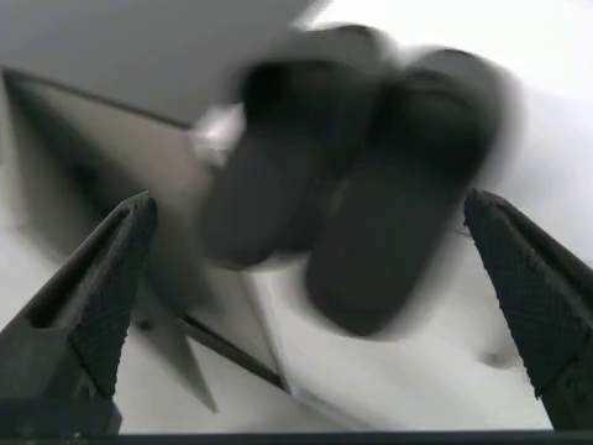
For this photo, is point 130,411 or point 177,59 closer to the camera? It's point 177,59.
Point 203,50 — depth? I'd estimate 37.6cm.
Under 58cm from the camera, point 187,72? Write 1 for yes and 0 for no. 1
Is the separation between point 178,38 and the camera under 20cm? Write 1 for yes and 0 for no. 0
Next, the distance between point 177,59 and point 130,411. It's about 70.9cm.
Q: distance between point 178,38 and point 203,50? Best guess: 3.4cm.
